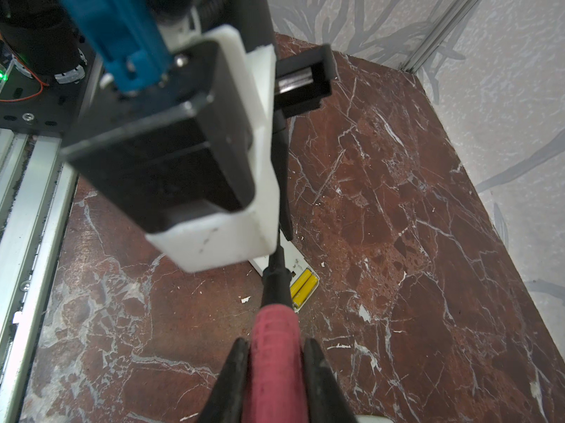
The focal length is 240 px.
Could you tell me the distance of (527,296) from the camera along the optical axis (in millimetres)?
449

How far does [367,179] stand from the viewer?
0.43 m

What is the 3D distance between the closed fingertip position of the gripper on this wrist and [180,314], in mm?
182

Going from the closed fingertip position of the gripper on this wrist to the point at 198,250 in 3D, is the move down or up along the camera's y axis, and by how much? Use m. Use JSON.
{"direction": "up", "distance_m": 0.041}

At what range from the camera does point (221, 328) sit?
0.25 meters

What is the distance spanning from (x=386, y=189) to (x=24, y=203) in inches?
19.19

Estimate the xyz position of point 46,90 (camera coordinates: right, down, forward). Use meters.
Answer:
(-0.279, -0.135, 0.271)

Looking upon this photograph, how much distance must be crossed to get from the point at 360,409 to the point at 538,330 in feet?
1.25

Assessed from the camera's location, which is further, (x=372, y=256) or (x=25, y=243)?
(x=372, y=256)

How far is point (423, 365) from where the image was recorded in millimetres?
315

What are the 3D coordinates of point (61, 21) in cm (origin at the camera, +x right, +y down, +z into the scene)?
(-23.8, -19.3, 24.9)

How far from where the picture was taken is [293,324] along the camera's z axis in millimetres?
89

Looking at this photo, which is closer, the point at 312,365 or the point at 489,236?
the point at 312,365

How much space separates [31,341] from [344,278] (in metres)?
0.32

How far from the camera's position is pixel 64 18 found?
0.25m

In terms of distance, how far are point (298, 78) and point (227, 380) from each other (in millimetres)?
118

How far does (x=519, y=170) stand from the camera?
508mm

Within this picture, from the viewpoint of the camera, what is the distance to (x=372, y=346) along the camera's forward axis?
300 millimetres

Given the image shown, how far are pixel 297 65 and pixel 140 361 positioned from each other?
0.26 m

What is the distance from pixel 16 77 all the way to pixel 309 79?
36.4 cm

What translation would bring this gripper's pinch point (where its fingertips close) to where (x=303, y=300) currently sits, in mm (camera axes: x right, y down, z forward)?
(28, 47, 187)

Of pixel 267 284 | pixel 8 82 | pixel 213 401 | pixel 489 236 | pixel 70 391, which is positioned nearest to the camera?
pixel 213 401

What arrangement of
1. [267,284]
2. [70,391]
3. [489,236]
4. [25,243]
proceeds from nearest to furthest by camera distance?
[267,284] → [70,391] → [25,243] → [489,236]

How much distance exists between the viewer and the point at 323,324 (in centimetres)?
29.0

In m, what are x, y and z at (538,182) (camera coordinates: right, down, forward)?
(0.490, -0.052, 0.481)

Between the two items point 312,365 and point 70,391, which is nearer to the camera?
point 312,365

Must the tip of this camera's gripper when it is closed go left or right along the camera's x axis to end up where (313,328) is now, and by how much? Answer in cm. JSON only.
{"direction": "right", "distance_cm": 4.0}
